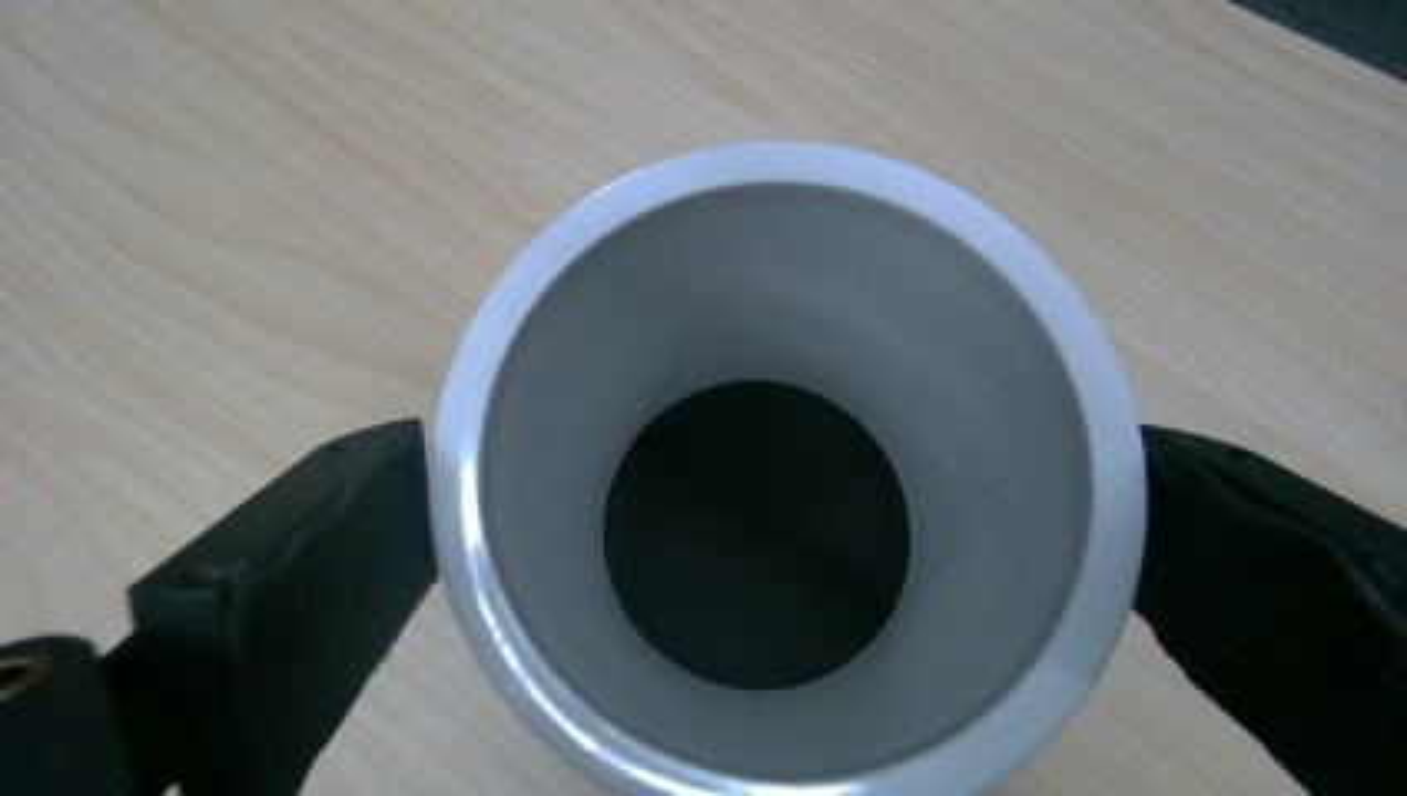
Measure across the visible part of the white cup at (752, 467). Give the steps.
True size ≈ 8.1 cm
Endpoints: (433, 467), (1143, 467)
Size in pixels = 1143 − 433 = 710 px
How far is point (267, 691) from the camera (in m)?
0.060
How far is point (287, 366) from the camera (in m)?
0.197
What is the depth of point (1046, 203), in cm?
20.3
